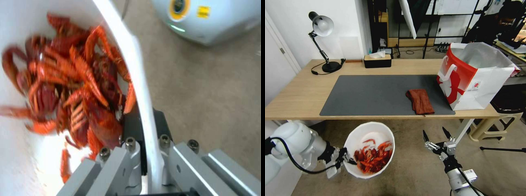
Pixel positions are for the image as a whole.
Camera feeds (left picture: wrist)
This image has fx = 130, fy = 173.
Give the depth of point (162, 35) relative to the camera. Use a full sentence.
Point (162, 35) is at a depth of 84.9 centimetres.

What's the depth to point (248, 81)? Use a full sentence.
The depth of point (248, 81) is 63.9 centimetres.

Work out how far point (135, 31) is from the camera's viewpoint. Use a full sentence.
The range from the camera to point (135, 31) is 91.8 centimetres.

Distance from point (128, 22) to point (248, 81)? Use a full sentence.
Between point (248, 81) and point (128, 22), the distance is 73.7 centimetres.

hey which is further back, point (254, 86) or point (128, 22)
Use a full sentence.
Of point (254, 86) and point (128, 22), the more remote from the camera is point (128, 22).

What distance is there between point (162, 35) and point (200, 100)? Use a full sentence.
The distance of point (162, 35) from point (200, 100) is about 37.6 centimetres.

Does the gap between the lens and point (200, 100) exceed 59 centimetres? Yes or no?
yes

